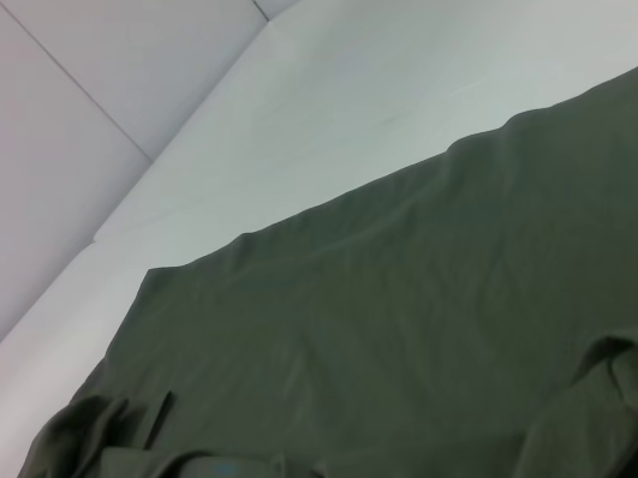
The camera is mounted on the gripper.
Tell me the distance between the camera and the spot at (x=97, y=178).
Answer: 110.9 cm.
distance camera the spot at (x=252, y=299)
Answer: 53.7 cm.
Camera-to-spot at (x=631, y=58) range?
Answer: 45.5 cm.
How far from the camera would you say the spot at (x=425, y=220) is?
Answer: 45.9 cm.
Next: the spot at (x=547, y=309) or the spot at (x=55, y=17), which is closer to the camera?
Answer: The spot at (x=547, y=309).
